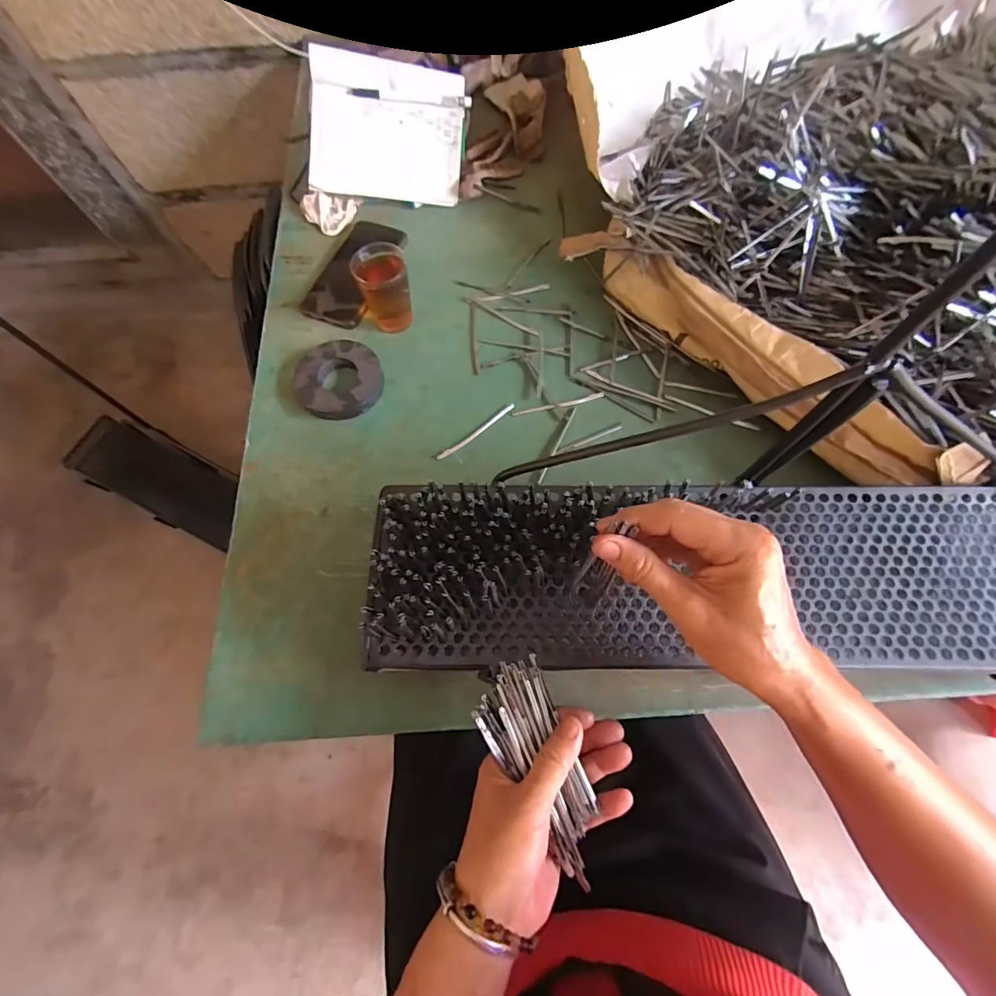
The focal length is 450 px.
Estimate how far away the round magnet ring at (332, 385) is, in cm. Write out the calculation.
Opposite edges: (291, 380), (384, 380)
Actual span across the view ≈ 10.5 cm
Span in the image = 384 - 291 = 93 px
Depth = focal length * actual span / span in the image = 450 * 10.5 / 93 = 50.8 cm
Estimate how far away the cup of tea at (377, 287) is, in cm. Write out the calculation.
Opposite edges: (370, 243), (400, 332)
Actual span across the view ≈ 10.7 cm
Span in the image = sqrt((400 - 370)^2 + (332 - 243)^2) = 94 px
Depth = focal length * actual span / span in the image = 450 * 10.7 / 94 = 51.2 cm
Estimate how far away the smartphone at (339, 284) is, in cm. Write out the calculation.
Opposite edges: (382, 225), (325, 322)
Actual span across the view ≈ 14.4 cm
Span in the image = sqrt((382 - 325)^2 + (322 - 225)^2) = 113 px
Depth = focal length * actual span / span in the image = 450 * 14.4 / 113 = 57.3 cm
